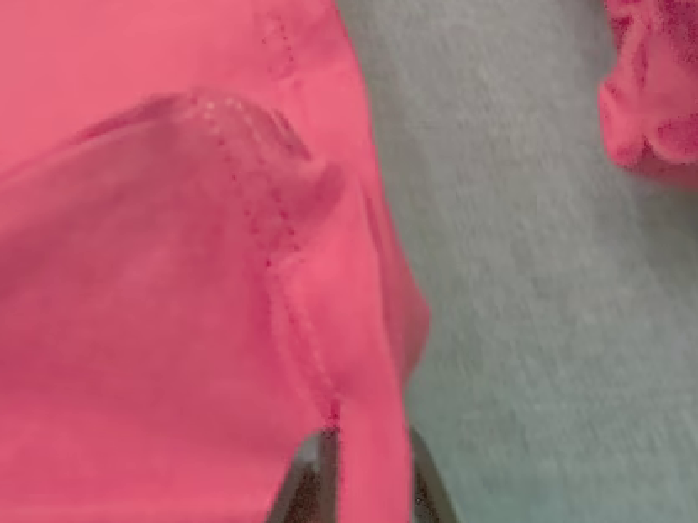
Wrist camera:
Prompt: How much more distant than the spot at 209,266 is the spot at 512,52 in inches? Leave out the unit.
Response: 3.1

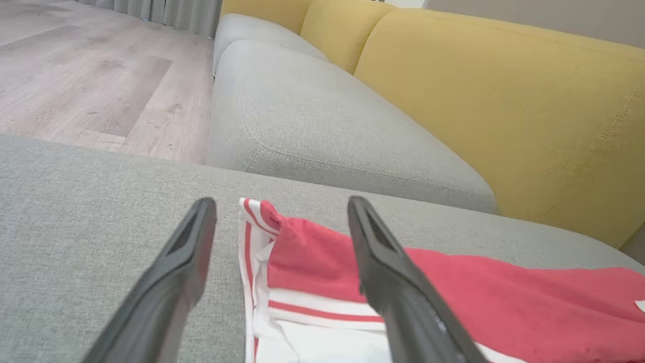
Prompt: How much more distant than the spot at 467,82 is the pale wood floor at 11,55 in inches? Leave out the unit.
Response: 13.1

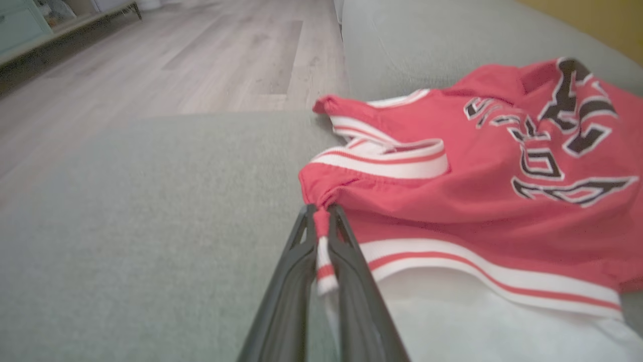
Prompt: How much more distant than the jersey at 477,191 is the spot at 196,131 in inches? Leave out the unit.
Response: 5.2

